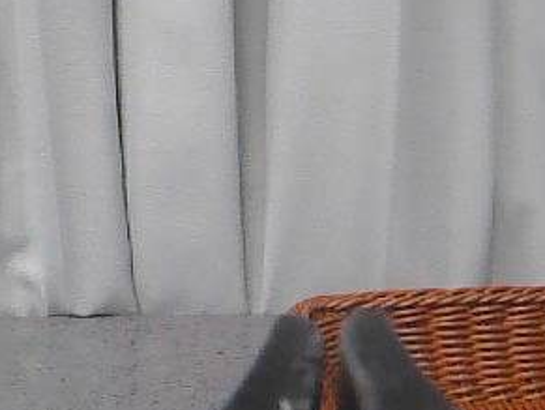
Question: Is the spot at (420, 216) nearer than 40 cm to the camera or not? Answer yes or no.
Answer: No.

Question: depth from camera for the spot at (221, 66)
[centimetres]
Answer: 63.1 cm.

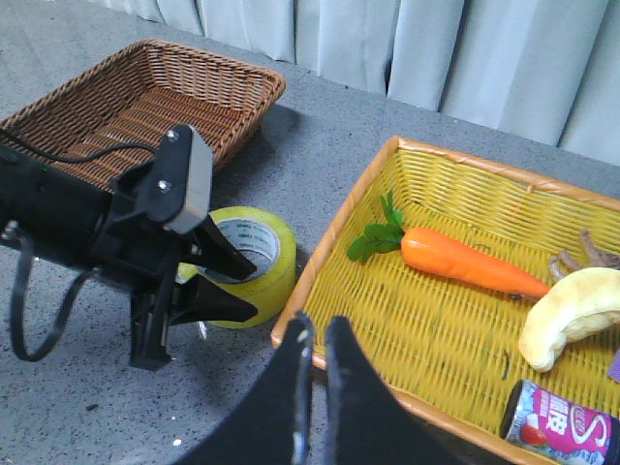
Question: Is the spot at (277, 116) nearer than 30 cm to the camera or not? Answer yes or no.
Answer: No.

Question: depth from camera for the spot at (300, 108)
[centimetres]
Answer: 67.5 cm.

